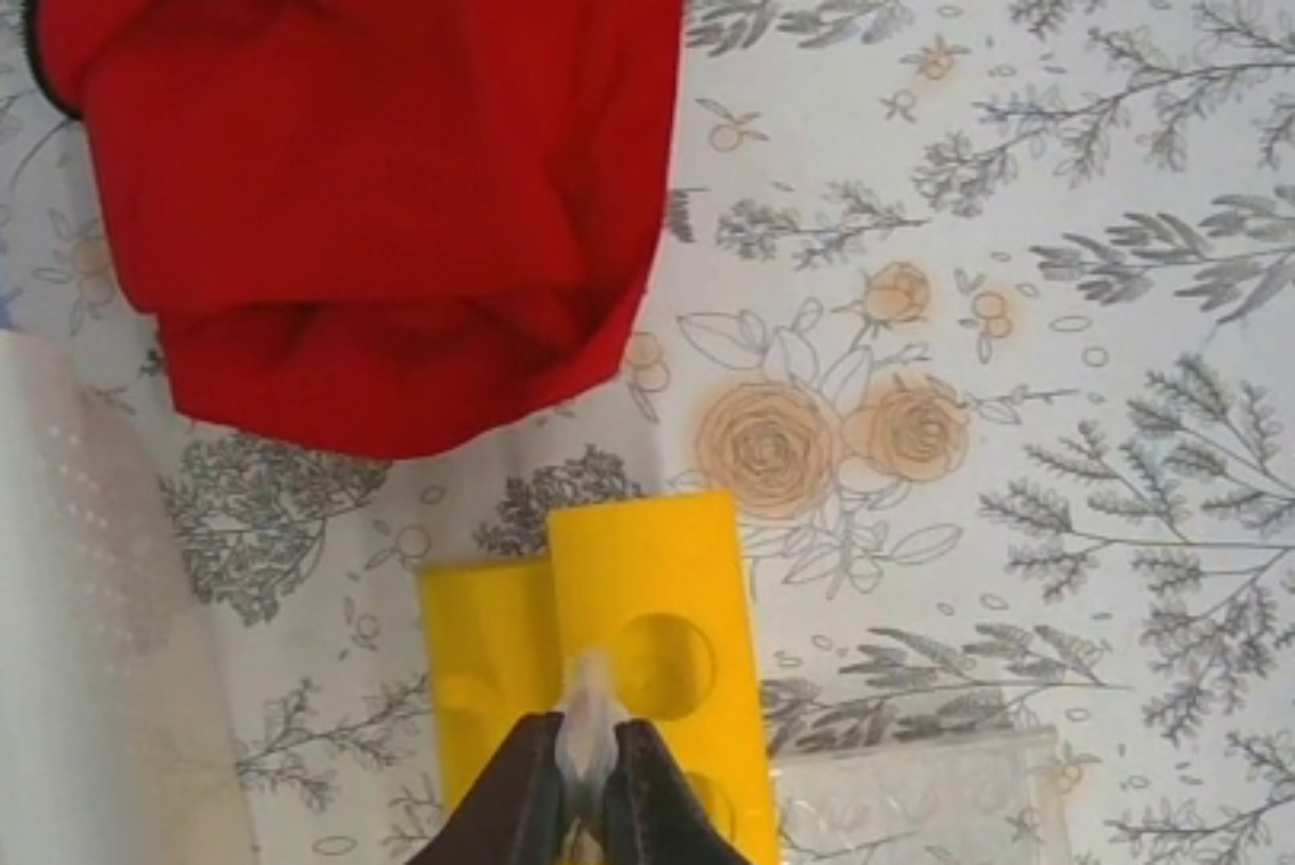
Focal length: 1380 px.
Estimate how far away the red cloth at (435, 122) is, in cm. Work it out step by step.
Actual span: about 14.9 cm
Edges: (87, 122), (671, 122)
Span in pixels = 671 - 87 = 584 px
Distance from the camera = focal length * actual span / span in pixels = 1380 * 14.9 / 584 = 35.2 cm
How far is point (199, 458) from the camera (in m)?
0.375
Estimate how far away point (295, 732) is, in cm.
36.6
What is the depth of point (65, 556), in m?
0.191
